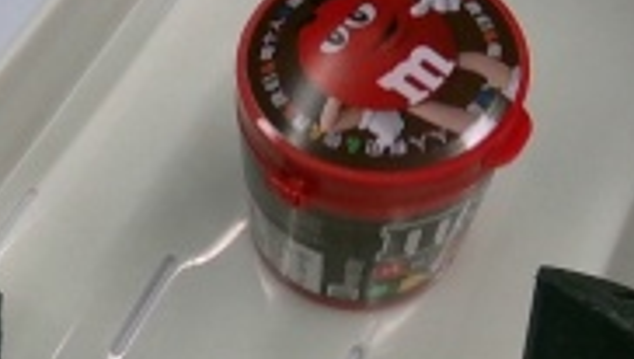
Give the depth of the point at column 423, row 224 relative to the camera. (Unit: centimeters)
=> Looks like 18.1 cm.
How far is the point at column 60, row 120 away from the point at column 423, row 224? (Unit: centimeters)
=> ~14.5 cm
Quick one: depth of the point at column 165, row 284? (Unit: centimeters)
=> 23.4 cm or so.
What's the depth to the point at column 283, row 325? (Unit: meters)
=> The camera is 0.227 m from the point at column 283, row 325.
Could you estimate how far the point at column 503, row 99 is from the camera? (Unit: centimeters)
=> It's 17.3 cm away.
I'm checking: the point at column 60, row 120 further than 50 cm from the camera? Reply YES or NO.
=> NO.
